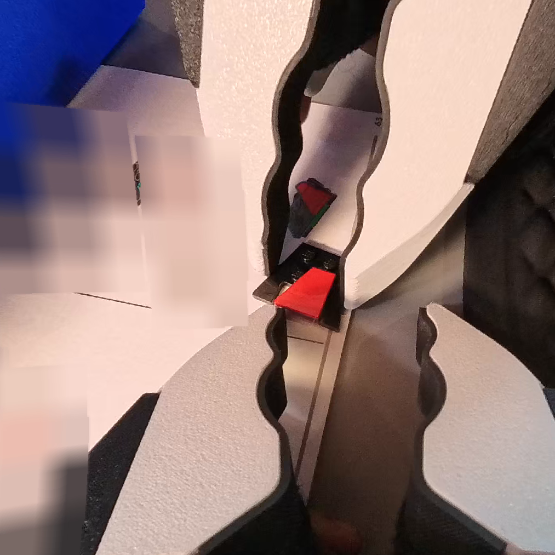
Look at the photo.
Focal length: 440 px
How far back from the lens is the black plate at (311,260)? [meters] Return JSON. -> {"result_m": 0.152}
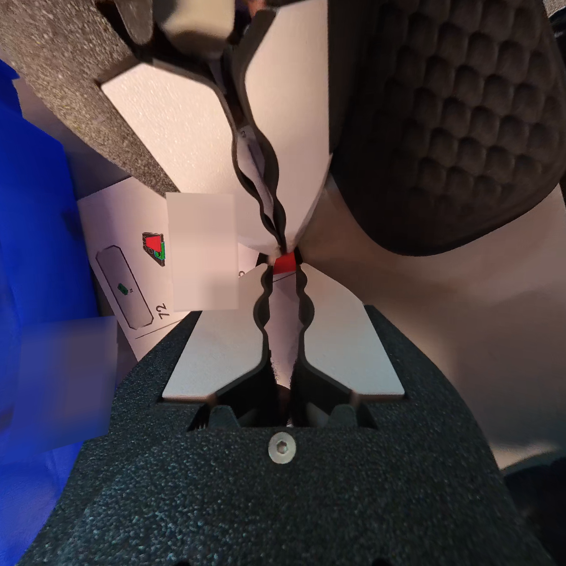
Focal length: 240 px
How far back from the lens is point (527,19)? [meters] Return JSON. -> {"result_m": 0.119}
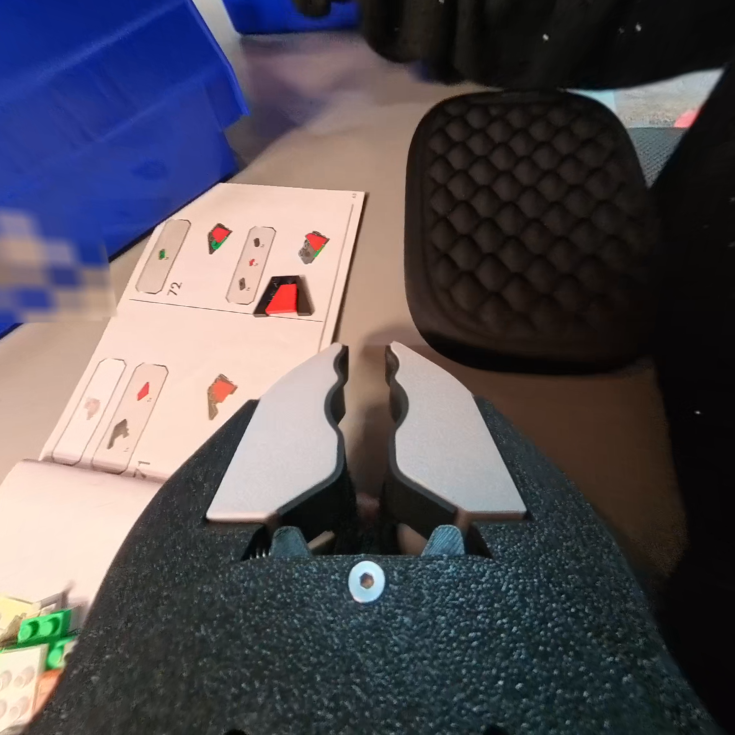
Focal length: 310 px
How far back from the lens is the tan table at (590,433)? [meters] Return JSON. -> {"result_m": 0.140}
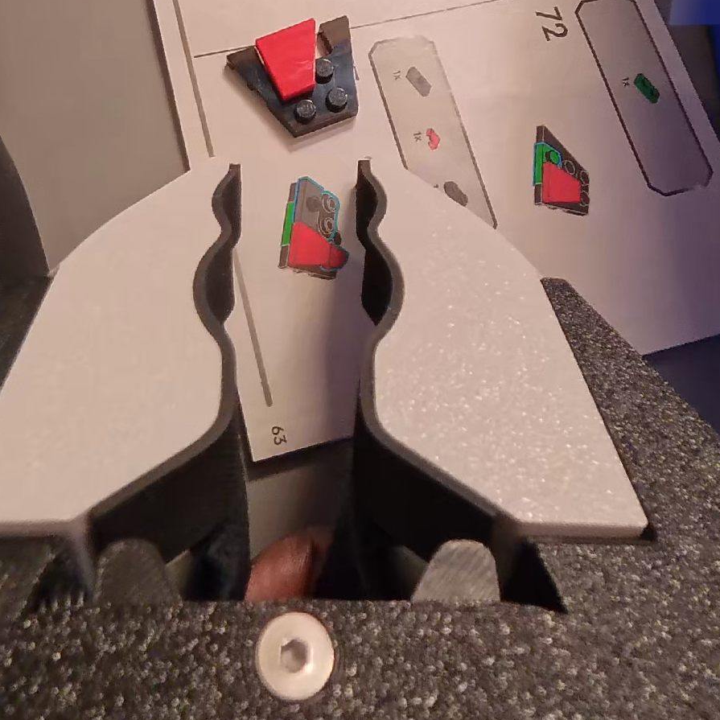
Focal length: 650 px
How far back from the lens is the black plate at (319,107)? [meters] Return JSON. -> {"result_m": 0.144}
